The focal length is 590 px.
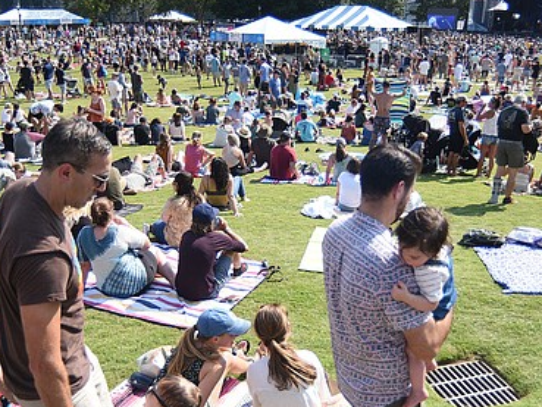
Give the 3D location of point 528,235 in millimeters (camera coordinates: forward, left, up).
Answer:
(8709, -3933, -495)

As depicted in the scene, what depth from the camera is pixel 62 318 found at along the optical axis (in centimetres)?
275

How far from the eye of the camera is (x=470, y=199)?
1120 centimetres

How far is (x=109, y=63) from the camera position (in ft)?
103

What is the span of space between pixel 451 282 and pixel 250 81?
2433 cm

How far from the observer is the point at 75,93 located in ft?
83.0

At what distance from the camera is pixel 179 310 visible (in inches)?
258

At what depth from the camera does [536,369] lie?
17.1 ft

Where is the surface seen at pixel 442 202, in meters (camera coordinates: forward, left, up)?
(10.98, -3.28, 0.02)

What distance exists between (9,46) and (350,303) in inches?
1794

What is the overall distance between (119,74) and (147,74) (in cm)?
1224

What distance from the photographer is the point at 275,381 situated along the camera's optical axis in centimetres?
397

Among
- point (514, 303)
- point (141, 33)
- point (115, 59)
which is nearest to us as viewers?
point (514, 303)

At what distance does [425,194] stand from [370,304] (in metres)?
9.35

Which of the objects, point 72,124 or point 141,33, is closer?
point 72,124

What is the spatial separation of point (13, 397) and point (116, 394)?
2.23 meters

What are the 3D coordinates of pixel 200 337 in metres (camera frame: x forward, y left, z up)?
(4.15, 0.49, -0.95)

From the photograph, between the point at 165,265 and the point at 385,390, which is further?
the point at 165,265

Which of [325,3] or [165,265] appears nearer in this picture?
[165,265]

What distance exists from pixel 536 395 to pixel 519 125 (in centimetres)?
678

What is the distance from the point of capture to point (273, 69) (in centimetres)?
2506

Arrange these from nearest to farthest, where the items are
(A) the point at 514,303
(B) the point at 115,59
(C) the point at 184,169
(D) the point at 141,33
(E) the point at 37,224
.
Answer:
(E) the point at 37,224
(A) the point at 514,303
(C) the point at 184,169
(B) the point at 115,59
(D) the point at 141,33

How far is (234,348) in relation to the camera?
532 centimetres
